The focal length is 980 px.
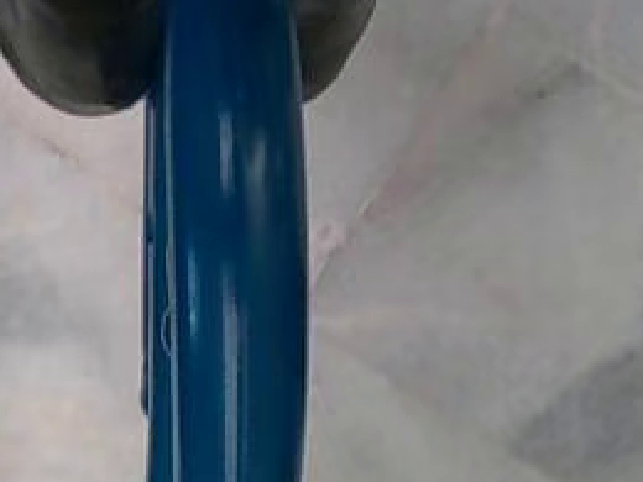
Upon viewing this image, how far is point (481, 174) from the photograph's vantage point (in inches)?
26.24

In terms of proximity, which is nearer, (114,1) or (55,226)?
(114,1)

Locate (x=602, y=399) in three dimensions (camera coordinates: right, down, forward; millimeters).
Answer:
(183, 103, 709)

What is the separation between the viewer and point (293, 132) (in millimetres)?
64

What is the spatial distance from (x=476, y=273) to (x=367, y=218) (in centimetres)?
8.1

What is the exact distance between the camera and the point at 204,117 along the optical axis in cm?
6.1

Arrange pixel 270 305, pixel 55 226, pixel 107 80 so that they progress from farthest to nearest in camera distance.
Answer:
pixel 55 226
pixel 107 80
pixel 270 305

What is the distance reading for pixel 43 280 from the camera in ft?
2.107

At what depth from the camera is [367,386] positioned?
2.246 feet

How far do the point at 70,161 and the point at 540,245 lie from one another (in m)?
0.313

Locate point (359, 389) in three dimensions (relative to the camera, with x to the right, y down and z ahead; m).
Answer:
(0.023, 0.097, 0.684)

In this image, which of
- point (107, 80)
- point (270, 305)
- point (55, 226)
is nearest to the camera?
point (270, 305)

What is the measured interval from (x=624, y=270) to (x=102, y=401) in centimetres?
35.6

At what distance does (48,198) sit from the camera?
2.072ft

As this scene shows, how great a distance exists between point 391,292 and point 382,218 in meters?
0.050

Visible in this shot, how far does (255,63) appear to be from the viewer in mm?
61

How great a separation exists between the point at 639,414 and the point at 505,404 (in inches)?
3.54

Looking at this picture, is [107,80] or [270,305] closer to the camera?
[270,305]

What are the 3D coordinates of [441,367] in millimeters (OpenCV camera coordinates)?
(77, 82, 689)

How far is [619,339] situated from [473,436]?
116 millimetres

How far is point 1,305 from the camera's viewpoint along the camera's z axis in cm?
64.2

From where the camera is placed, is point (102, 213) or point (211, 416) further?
point (102, 213)

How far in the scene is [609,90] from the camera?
0.666m
